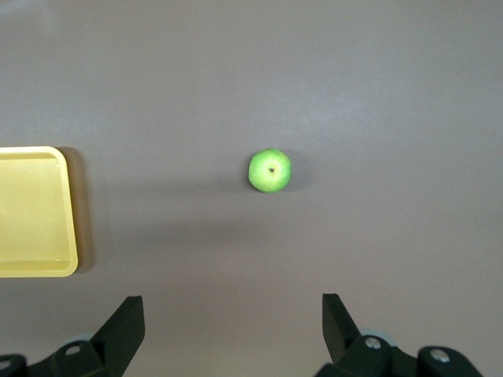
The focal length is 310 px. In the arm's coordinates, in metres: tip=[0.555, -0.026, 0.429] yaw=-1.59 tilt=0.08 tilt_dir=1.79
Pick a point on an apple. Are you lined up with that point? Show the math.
Apple: pixel (269, 170)
Where the gripper would land: (263, 190)
Gap right in the image ≈ 0.013 m
Gap up in the image ≈ 0.042 m
Image right, in the arm's axes = (cos(yaw), sin(yaw)) = (cos(-1.59), sin(-1.59)) = (-0.019, -1.000)
Image up, in the arm's axes = (-sin(yaw), cos(yaw)) = (1.000, -0.019)
Move = gap right × image right + gap up × image up = 0.013 × (-0.019, -1.000) + 0.042 × (1.000, -0.019) = (0.042, -0.014) m
Goal = tip + move = (0.555, -0.026) + (0.042, -0.014) = (0.597, -0.040) m
Distance to move = √(0.042² + (-0.014)²) = 0.044 m
Lined up (within 0.02 m)? 0.044 ≥ 0.02, so no
